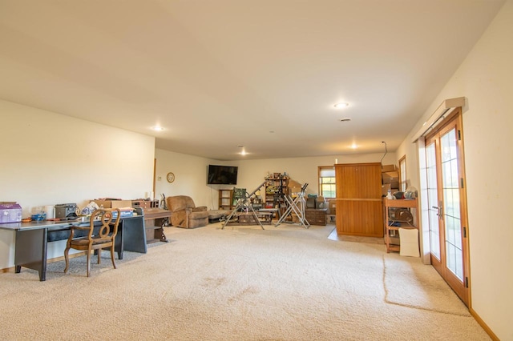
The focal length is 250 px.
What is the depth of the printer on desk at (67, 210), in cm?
410.2
